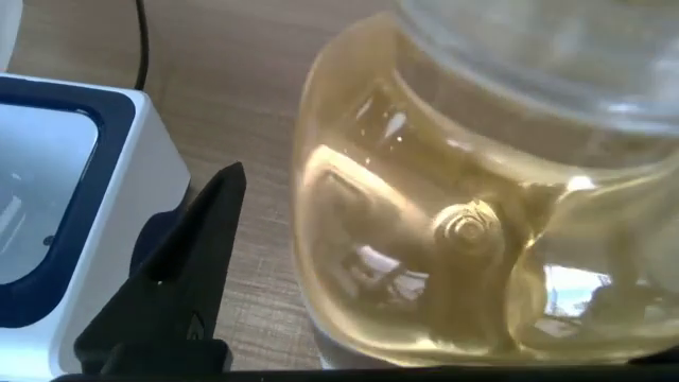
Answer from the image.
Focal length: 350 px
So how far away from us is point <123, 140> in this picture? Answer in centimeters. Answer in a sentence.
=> It's about 14 centimetres away.
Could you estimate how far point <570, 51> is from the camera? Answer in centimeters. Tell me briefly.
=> Depth: 22 centimetres.
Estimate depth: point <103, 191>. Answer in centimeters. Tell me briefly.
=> Close to 13 centimetres.
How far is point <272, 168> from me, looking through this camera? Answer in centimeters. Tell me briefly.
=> 21 centimetres, roughly.
